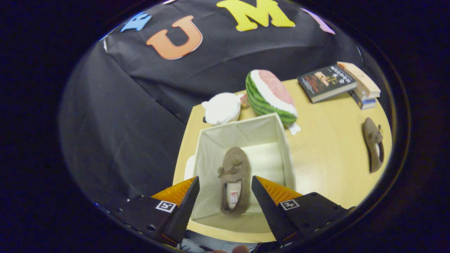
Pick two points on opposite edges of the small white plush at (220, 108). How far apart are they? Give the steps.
Real span ≈ 14.8 cm
Opposite edges: (205, 112), (241, 103)
Span in the image = √((241 - 205)² + (112 - 103)²) = 37 px
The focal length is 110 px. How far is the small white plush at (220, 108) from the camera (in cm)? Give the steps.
Depth = focal length × real span / span in the image = 110 × 14.8 / 37 = 44.0 cm
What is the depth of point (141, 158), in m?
0.610
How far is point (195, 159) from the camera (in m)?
0.247
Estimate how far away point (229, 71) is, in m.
0.581
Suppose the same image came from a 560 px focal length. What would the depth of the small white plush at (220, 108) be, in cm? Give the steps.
Depth = focal length × real span / span in the image = 560 × 14.8 / 37 = 224.0 cm
